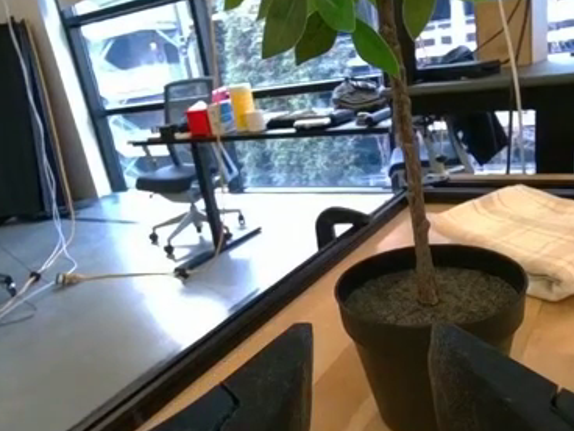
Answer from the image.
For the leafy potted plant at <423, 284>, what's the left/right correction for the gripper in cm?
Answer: right by 5.0 cm
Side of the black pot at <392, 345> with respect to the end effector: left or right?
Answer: right
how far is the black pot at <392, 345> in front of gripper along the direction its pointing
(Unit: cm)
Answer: 15.5 cm
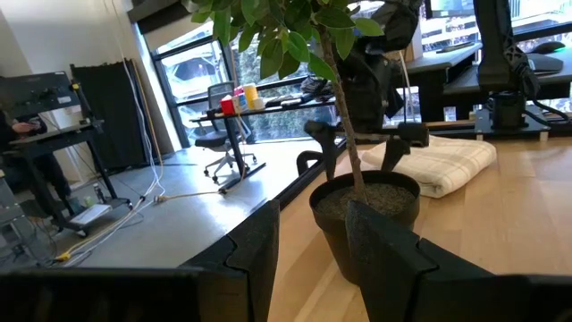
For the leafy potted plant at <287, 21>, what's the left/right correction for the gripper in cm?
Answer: left by 1.2 cm
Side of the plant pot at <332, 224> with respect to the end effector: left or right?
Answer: right
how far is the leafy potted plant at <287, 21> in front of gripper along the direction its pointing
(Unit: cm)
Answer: 14.6 cm
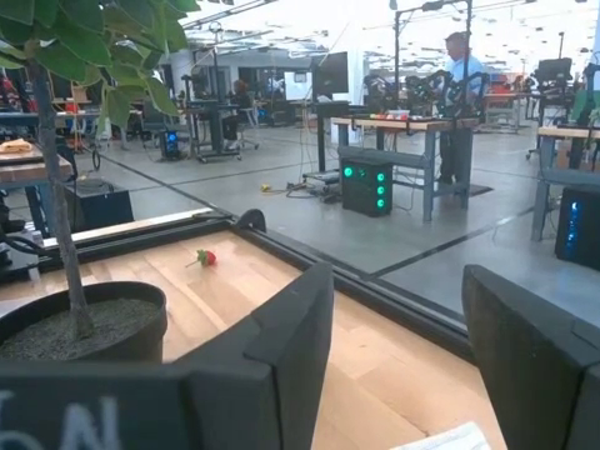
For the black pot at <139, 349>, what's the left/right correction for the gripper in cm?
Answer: left by 17.7 cm
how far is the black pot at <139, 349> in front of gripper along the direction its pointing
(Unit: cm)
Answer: 15.4 cm
